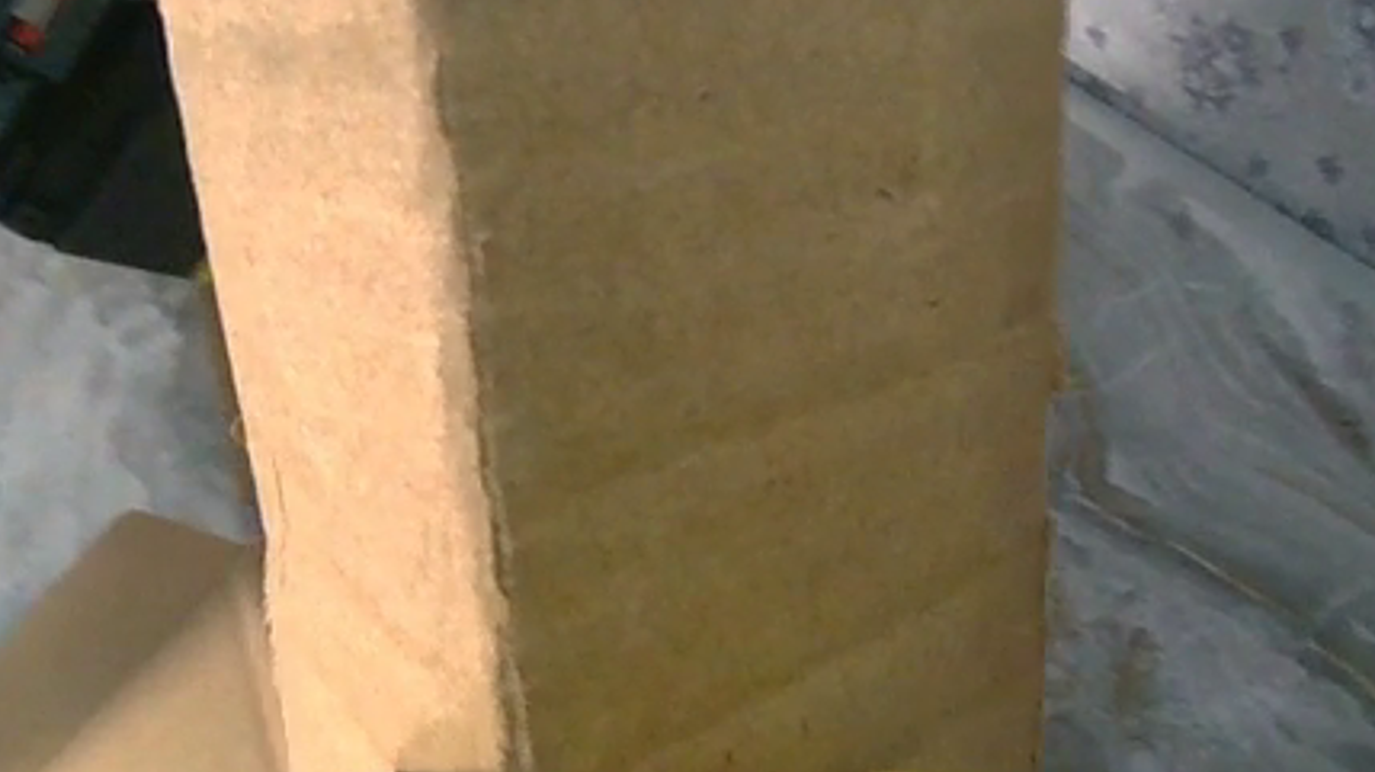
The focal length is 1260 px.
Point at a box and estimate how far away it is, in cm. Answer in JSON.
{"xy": [706, 241], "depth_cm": 7.8}
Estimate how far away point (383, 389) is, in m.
0.078
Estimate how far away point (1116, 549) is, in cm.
42.5
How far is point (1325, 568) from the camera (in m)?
0.409
